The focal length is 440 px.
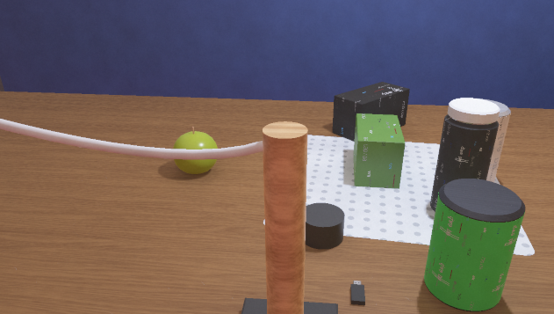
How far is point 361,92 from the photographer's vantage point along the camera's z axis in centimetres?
80.4

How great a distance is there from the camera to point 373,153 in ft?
2.008

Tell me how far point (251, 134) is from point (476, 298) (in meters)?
0.510

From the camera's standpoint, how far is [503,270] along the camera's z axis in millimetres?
397

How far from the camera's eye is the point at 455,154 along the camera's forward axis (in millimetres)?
516

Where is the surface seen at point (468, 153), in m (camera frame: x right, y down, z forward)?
(0.224, -0.004, 0.508)

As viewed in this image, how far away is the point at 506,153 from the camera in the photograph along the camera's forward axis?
0.736 m

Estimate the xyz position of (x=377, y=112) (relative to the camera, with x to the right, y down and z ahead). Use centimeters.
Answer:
(17.9, -8.0, 78.1)

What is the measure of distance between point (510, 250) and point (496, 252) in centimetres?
1.7

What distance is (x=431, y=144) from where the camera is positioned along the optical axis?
771 mm

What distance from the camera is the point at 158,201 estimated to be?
60.6 centimetres

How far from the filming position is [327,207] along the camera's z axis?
20.87 inches

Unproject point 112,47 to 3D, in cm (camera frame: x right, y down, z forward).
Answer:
(-42.7, -28.3, 114.1)

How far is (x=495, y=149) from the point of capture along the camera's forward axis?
22.91 inches

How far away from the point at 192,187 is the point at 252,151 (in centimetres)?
38.1

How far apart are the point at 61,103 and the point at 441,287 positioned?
901 millimetres
